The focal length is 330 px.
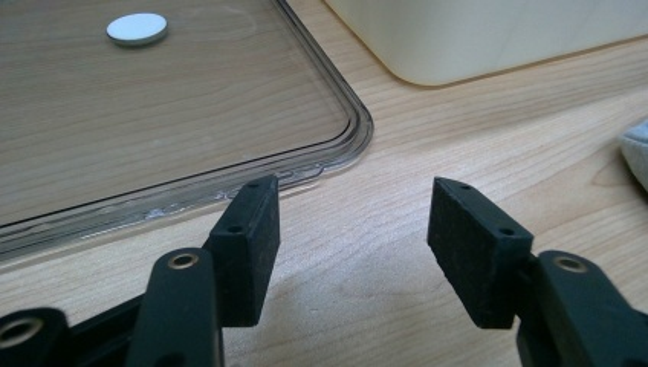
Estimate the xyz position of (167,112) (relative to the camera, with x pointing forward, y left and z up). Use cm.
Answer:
(16.7, 7.9, 3.6)

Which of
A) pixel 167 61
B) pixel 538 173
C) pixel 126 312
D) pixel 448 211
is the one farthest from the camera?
pixel 167 61

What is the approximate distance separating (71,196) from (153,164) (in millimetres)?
33

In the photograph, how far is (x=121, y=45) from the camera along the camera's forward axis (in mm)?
203

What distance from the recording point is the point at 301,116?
6.66 inches

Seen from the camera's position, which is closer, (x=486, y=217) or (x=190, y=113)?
(x=486, y=217)

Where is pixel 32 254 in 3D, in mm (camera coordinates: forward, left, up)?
(118, 104, -26)

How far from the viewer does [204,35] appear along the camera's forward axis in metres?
0.214

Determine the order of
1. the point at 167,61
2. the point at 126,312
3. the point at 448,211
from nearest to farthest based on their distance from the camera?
1. the point at 126,312
2. the point at 448,211
3. the point at 167,61

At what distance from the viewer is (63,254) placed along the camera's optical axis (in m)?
0.118

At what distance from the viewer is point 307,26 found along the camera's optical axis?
0.229 metres

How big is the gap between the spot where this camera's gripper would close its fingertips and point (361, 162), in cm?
4.4

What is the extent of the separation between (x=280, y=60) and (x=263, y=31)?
0.121 ft

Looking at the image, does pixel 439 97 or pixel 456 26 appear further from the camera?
pixel 439 97

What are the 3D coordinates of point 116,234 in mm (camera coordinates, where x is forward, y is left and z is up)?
(124, 78, -20)

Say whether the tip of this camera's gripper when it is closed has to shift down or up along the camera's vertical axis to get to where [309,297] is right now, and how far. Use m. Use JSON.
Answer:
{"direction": "down", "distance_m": 0.033}

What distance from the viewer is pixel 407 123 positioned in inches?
6.76

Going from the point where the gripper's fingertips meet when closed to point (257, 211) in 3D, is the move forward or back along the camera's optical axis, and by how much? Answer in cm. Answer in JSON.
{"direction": "back", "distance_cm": 3.4}

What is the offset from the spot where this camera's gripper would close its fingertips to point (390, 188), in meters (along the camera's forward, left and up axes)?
(0.032, -0.019, 0.004)

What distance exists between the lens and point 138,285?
0.113m

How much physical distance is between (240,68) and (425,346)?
0.170 metres

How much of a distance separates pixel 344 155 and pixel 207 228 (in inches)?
2.68

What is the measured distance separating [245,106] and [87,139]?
0.074 metres

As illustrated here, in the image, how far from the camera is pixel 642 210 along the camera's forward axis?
14.2 centimetres

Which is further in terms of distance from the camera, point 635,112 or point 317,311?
point 635,112

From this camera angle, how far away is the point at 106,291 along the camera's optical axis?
0.111 metres

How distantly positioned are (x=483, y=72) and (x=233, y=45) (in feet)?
0.504
